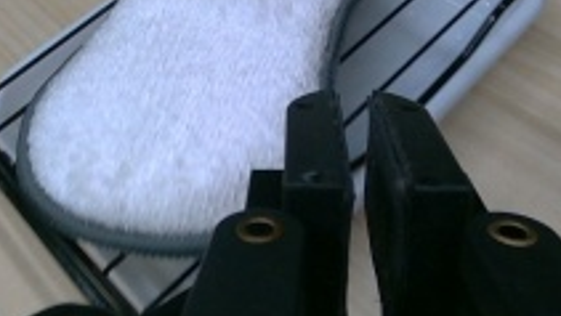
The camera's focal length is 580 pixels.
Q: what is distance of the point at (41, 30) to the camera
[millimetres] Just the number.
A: 266
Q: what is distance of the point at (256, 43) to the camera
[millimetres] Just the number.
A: 173
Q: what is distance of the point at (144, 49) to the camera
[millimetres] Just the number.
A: 176
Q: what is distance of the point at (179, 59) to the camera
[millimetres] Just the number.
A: 172
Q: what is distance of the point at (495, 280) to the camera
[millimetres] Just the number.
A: 63
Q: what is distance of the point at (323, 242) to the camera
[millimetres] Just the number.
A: 79
